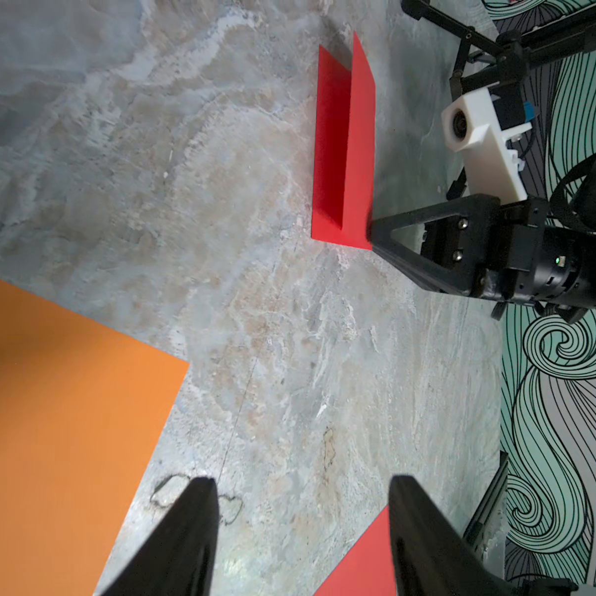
offset to the orange paper at (2,406), gripper frame: 10.1 centimeters left, then 0.8 centimeters up, then 2.4 centimeters forward
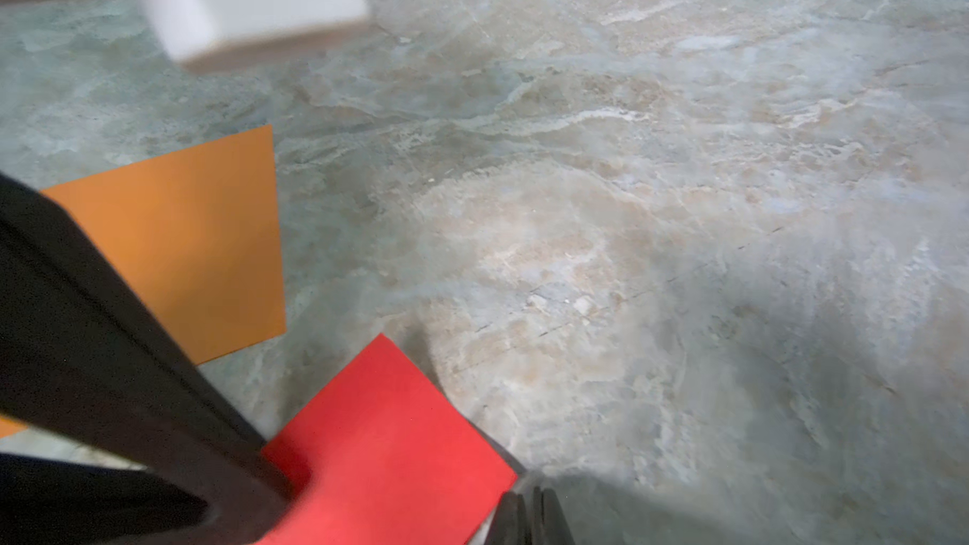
offset to the red paper at (404,477), gripper frame: 3.4 centimeters left, then 0.4 centimeters up, then 0.9 centimeters forward
